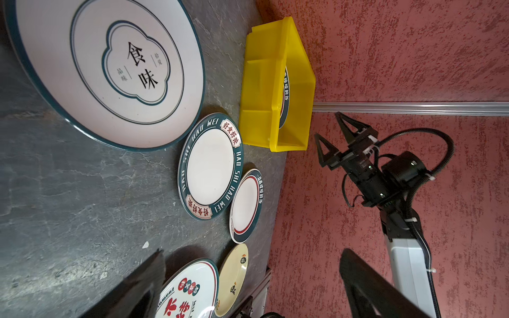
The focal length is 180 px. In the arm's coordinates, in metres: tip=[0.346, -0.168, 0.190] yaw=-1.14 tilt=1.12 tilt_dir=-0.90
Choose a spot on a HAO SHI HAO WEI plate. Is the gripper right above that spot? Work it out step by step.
HAO SHI HAO WEI plate: at (211, 162)
Spot straight below the gripper: (82, 193)
Gap right in the picture: about 0.181 m
Gap up in the picture: about -0.017 m (measured in the arm's xy plane; from this camera angle, the point appears above the landing spot)
Picture right, in the arm's axes = (cos(yaw), sin(yaw)) = (cos(-1.14), sin(-1.14)) = (0.418, -0.909)
Picture up, in the arm's axes = (-sin(yaw), cos(yaw)) = (0.909, 0.418)
Move = gap right * picture right + gap up * picture up = 0.181 * (0.418, -0.909) + (-0.017) * (0.909, 0.418) = (0.060, -0.172) m
New position = tip + move = (0.346, -0.168) + (0.060, -0.172) = (0.406, -0.340) m
Length of the move = sqrt(0.060^2 + (-0.172)^2) = 0.182 m
Lined up (within 0.02 m)? 0.182 >= 0.02, so no
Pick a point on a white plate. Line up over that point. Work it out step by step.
White plate: at (248, 199)
Spot straight below the gripper: (82, 193)
Gap right in the picture: about 0.327 m
Gap up in the picture: about -0.153 m
Picture right, in the arm's axes = (cos(yaw), sin(yaw)) = (cos(-1.14), sin(-1.14)) = (0.418, -0.909)
Picture up, in the arm's axes = (-sin(yaw), cos(yaw)) = (0.909, 0.418)
Move = gap right * picture right + gap up * picture up = 0.327 * (0.418, -0.909) + (-0.153) * (0.909, 0.418) = (-0.002, -0.361) m
New position = tip + move = (0.346, -0.168) + (-0.002, -0.361) = (0.344, -0.529) m
Length of the move = sqrt((-0.002)^2 + (-0.361)^2) = 0.361 m
Lined up before the move (within 0.02 m)? 0.361 >= 0.02, so no
